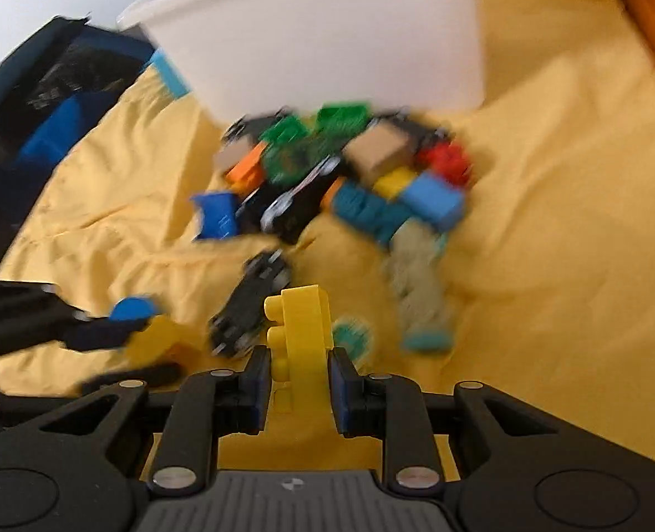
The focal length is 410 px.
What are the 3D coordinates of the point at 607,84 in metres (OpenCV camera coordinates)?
(0.199, -0.125, 0.220)

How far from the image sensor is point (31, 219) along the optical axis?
1.274 ft

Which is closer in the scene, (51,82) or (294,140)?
(294,140)

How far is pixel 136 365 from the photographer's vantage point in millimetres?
207

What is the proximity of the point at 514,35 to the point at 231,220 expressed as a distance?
0.277m

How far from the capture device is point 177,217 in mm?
289

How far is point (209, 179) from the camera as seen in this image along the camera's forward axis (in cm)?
31.2

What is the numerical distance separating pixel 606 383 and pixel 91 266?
0.341 metres

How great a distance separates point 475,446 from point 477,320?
0.113 metres

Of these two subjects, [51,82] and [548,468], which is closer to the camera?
[548,468]

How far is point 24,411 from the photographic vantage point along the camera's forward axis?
0.139 meters

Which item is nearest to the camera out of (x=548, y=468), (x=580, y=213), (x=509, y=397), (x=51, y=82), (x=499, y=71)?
(x=548, y=468)

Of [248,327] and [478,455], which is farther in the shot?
[248,327]

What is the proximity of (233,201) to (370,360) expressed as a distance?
13.2 centimetres

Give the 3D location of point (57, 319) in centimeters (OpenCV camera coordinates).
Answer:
(-14.0, 2.9, 18.2)

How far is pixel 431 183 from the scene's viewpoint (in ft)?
0.713

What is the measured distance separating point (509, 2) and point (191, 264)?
1.210 feet

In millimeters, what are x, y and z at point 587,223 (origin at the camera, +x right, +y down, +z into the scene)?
(132, -21, 179)

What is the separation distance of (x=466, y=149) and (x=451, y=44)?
6.6 centimetres

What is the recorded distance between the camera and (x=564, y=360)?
151 millimetres

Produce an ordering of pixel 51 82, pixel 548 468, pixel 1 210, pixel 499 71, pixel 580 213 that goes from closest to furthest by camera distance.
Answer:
pixel 548 468, pixel 580 213, pixel 499 71, pixel 1 210, pixel 51 82

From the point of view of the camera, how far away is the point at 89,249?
0.306m

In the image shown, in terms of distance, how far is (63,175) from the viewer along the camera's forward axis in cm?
40.7
